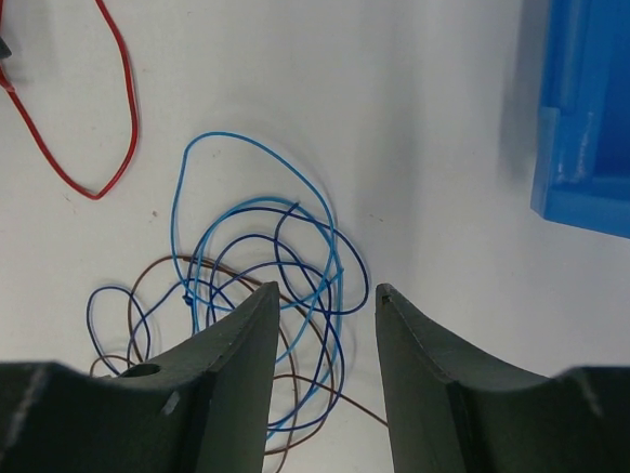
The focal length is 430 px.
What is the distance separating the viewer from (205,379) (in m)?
0.07

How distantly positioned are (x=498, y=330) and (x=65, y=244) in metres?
0.29

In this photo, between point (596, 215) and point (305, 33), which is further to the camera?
point (305, 33)

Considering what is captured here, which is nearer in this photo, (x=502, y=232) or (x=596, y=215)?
(x=596, y=215)

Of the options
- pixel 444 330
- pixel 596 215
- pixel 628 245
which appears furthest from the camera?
pixel 628 245

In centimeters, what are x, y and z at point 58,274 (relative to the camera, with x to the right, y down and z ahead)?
(-18.6, 2.8, 31.1)

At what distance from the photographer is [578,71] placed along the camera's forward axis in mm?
146

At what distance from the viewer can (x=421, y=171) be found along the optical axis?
22.0 centimetres

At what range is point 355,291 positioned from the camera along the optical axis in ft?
0.80

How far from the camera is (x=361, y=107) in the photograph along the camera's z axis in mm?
224

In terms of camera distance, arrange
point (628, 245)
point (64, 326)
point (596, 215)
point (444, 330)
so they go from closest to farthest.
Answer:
point (444, 330)
point (596, 215)
point (628, 245)
point (64, 326)

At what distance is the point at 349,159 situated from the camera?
23.1 cm

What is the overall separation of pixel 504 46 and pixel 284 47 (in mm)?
112

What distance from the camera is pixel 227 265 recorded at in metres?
0.27

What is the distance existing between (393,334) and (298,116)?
0.16 meters

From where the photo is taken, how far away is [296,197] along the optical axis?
0.24 meters

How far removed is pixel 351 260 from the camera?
0.792ft

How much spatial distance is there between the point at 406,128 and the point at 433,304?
0.318 feet

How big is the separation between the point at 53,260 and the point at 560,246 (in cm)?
32.9

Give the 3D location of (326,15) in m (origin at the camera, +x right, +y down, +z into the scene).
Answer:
(0.006, -0.114, 0.220)

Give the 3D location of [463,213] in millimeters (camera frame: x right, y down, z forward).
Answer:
(78, -12, 218)

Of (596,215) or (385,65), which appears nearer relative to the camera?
(596,215)

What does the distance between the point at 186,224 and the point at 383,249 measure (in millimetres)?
125
